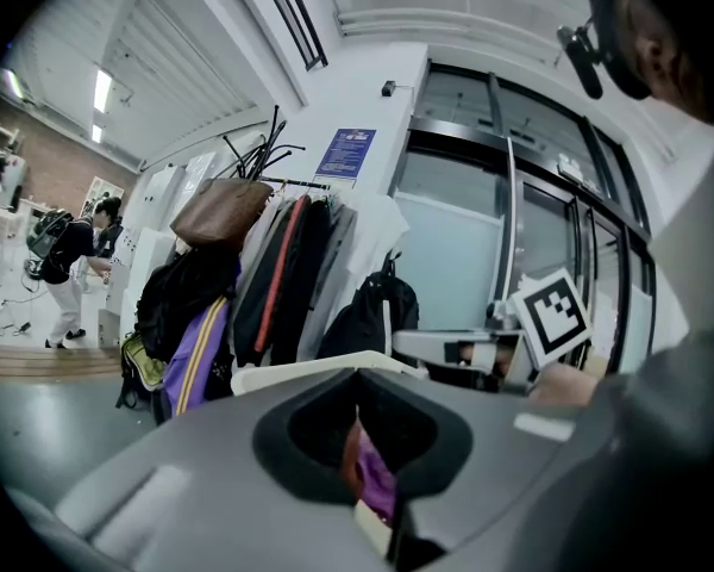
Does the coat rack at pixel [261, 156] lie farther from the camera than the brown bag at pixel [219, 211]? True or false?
True
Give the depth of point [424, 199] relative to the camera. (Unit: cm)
126.0 centimeters
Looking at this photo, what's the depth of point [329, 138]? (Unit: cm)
107.1 centimeters
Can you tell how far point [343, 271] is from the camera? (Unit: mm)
658 millimeters
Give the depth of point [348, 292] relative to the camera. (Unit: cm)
71.3 centimeters
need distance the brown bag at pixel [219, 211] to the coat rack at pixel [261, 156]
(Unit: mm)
351 millimeters
